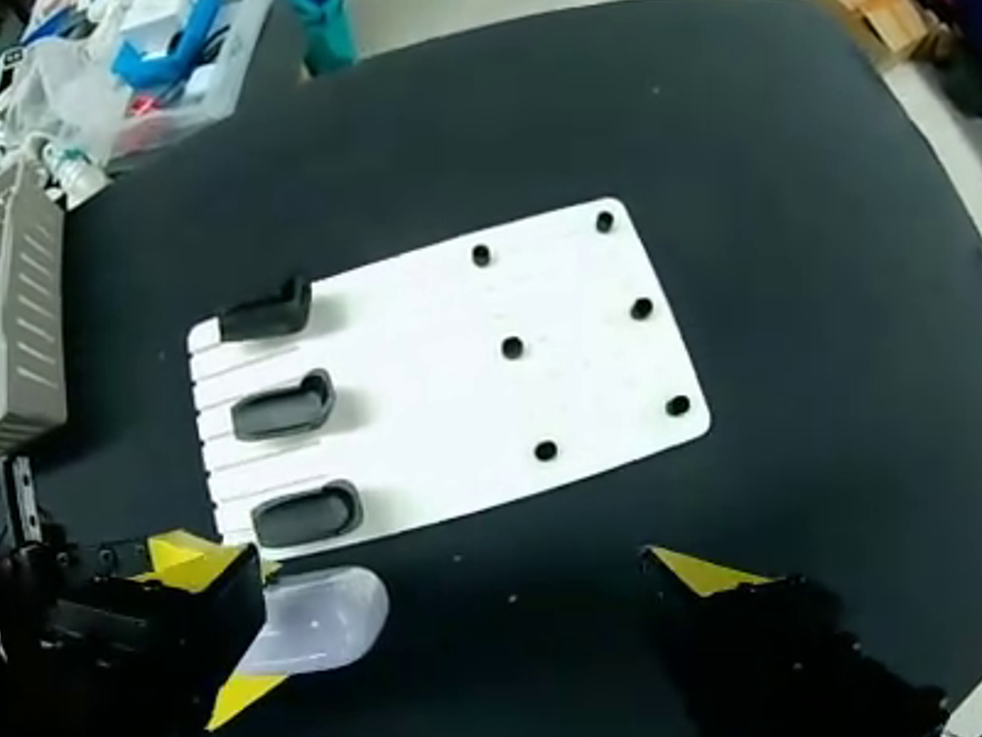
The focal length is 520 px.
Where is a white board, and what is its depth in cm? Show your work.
Location: (443, 421)
Opposite edges: (396, 259), (476, 512)
Span in pixels = sqrt((476 - 396)^2 + (512 - 259)^2) = 265 px
True span ≈ 15.9 cm
Depth = focal length * true span / span in pixels = 520 * 15.9 / 265 = 31.2 cm
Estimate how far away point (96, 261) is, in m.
0.359
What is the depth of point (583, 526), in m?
0.274
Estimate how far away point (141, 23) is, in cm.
49.1
